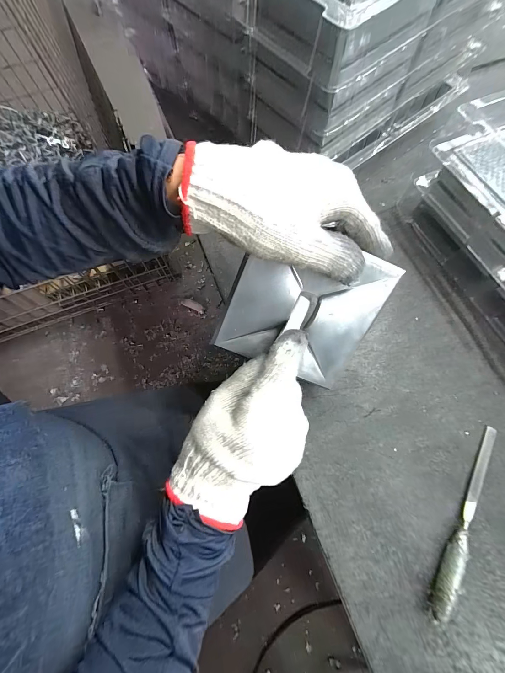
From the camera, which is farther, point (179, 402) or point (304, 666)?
point (304, 666)

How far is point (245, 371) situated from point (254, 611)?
3.332 feet

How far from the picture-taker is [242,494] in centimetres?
23.5

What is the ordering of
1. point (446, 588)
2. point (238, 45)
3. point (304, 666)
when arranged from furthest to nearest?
point (304, 666) → point (238, 45) → point (446, 588)

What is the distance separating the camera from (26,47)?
3.333 feet

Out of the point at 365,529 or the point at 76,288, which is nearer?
the point at 365,529

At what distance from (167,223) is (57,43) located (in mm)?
1486

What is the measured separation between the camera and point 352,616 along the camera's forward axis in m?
0.238

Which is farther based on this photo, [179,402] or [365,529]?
[179,402]

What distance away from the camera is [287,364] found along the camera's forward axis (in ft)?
0.701

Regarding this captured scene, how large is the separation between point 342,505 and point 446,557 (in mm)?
95

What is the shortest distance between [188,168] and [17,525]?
244mm

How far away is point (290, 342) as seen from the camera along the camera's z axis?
0.735 ft

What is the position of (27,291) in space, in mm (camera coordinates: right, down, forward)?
(-728, -147, 890)

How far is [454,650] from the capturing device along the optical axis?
0.230m

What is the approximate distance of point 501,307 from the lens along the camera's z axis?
329 mm

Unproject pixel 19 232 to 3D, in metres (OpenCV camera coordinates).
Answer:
(-0.178, -0.080, 0.210)

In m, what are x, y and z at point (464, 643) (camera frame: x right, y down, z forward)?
(0.178, 0.258, 0.231)

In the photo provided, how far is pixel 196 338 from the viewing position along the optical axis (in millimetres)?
1087

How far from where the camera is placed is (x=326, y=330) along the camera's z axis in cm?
24.7

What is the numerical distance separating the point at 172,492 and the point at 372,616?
0.204 metres

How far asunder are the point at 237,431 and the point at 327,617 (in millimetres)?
1044

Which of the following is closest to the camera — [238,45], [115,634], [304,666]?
[115,634]
